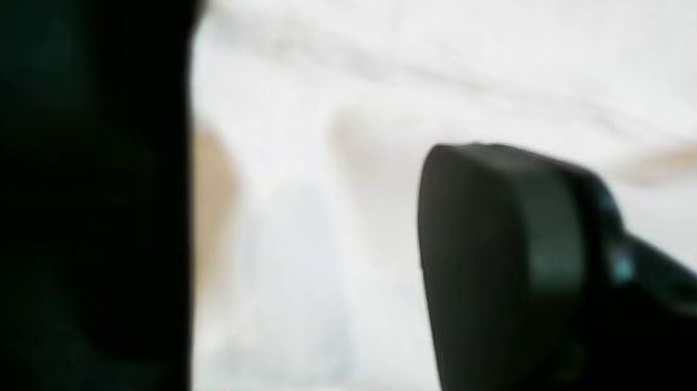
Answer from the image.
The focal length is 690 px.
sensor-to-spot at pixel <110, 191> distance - 0.162 meters
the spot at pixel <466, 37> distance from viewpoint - 0.164 meters
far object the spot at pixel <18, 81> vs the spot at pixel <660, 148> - the spot at pixel <660, 148>
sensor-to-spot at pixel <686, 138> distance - 0.180 meters
